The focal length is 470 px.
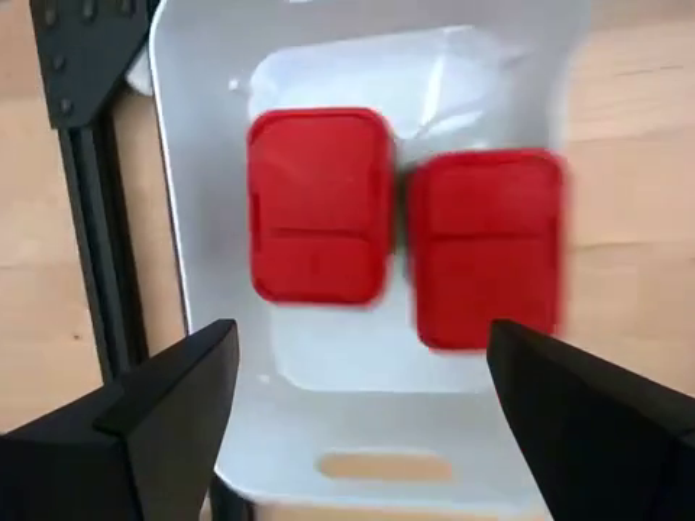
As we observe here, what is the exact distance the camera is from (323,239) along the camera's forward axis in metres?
0.15

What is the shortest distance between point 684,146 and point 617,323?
8.5cm

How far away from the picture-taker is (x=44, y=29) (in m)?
0.22

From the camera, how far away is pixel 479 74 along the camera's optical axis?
221mm

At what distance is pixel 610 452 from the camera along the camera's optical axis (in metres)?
0.07

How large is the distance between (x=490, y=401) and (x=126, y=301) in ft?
0.67

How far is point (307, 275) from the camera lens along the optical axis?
160 mm

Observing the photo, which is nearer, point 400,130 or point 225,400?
point 225,400

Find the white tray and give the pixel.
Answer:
(197, 217)

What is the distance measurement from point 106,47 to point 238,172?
8.4cm

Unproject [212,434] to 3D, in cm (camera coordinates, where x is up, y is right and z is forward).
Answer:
(-3.3, -2.6, 8.7)

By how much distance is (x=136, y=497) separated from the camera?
0.06 m

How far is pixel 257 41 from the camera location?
218 millimetres

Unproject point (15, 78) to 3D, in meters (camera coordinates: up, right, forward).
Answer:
(0.102, -0.186, 0.249)

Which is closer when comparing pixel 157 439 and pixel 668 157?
pixel 157 439

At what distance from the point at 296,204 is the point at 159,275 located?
0.464 ft

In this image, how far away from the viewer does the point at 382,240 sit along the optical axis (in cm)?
15.5

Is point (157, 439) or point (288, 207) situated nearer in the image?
point (157, 439)
